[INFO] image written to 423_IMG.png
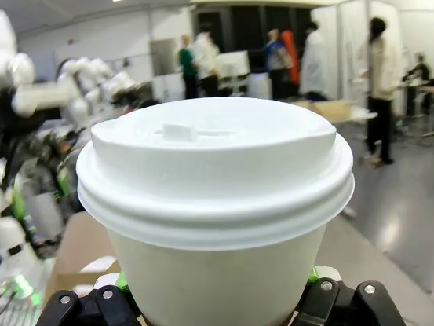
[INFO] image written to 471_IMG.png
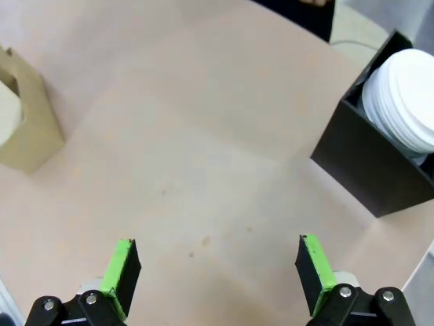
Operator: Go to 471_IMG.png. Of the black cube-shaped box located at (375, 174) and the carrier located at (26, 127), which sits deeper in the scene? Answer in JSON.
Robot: {"result": "carrier"}
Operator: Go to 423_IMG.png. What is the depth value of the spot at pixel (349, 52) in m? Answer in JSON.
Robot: {"result_m": 4.29}
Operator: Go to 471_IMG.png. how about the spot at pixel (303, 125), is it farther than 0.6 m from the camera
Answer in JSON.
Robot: {"result": false}
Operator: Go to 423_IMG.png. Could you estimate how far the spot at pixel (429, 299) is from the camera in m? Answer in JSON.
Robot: {"result_m": 1.15}
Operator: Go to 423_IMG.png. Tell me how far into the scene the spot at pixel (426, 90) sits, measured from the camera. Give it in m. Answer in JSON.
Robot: {"result_m": 3.63}
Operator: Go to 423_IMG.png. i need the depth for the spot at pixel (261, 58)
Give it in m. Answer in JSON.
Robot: {"result_m": 6.75}
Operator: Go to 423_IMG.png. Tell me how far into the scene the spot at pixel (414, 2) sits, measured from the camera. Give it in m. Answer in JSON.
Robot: {"result_m": 5.13}
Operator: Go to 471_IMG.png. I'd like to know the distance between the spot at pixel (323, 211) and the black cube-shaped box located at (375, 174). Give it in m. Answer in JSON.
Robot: {"result_m": 0.09}
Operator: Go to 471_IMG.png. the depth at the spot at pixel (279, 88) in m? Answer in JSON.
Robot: {"result_m": 0.36}
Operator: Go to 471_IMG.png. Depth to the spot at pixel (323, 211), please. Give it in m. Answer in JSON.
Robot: {"result_m": 0.31}
